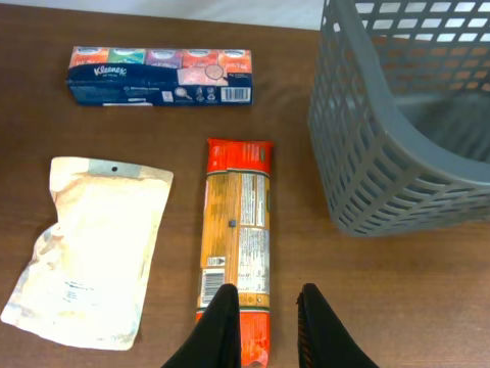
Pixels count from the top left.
**Question:** Before I do anything, I need to know how wide the pouch is.
[A] 14 centimeters
[B] 28 centimeters
[C] 57 centimeters
[D] 7 centimeters
**Answer:** A

**Question:** Of the two, the orange packet and the basket, which one is farther back?
[A] the orange packet
[B] the basket
**Answer:** A

**Question:** How wide does the tissue pack measure?
[A] 16 centimeters
[B] 8 centimeters
**Answer:** B

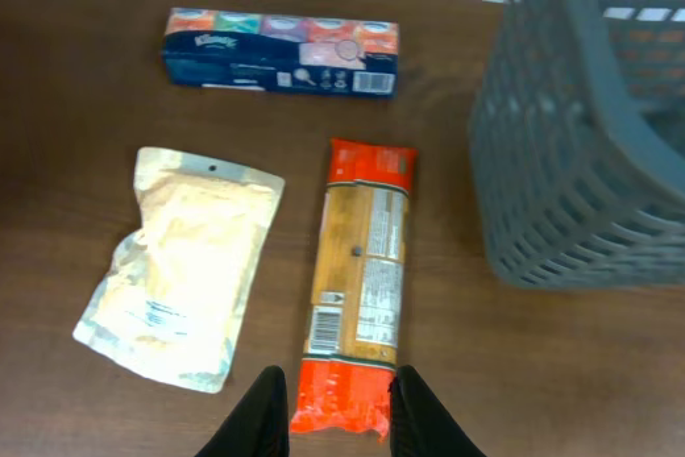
**Question:** Before I do anything, I need to know how wide the pasta packet is.
[A] 6 centimeters
[B] 4 centimeters
[C] 9 centimeters
**Answer:** C

